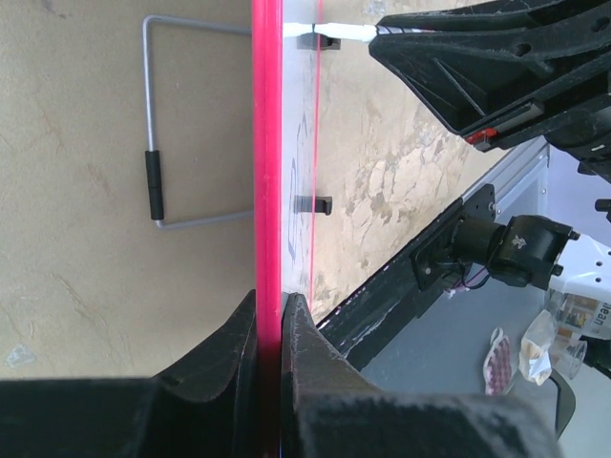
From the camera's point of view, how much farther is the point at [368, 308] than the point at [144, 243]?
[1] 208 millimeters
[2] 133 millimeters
[1] 208 millimeters
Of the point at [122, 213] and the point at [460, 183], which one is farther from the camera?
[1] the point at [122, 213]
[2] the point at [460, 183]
[2] the point at [460, 183]
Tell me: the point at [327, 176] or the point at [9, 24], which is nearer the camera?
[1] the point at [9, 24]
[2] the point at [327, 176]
[1] the point at [9, 24]
